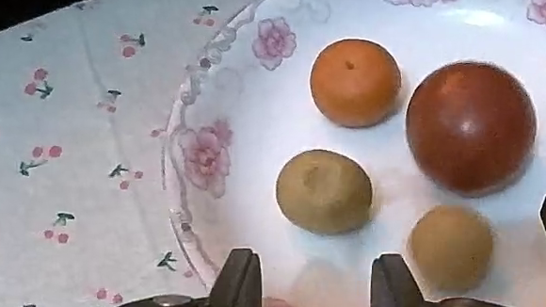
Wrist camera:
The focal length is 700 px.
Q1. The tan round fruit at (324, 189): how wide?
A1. about 2.9 cm

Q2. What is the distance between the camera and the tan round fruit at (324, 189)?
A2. about 20.8 cm

